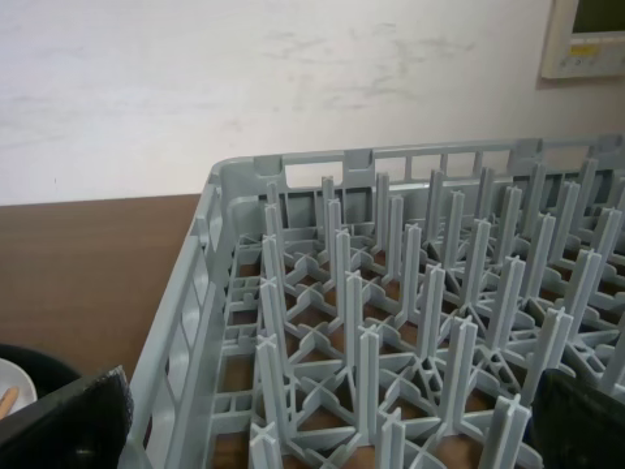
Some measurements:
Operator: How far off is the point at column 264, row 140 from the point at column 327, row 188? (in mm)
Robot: 223mm.
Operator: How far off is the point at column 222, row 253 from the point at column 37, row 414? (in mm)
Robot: 311mm.
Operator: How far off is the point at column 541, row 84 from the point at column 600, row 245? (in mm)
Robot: 299mm.
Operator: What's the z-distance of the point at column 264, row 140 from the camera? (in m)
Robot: 0.596m.
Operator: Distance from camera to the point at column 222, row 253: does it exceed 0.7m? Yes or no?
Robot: No.
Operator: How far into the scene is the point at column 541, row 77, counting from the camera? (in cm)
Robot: 56.7cm.
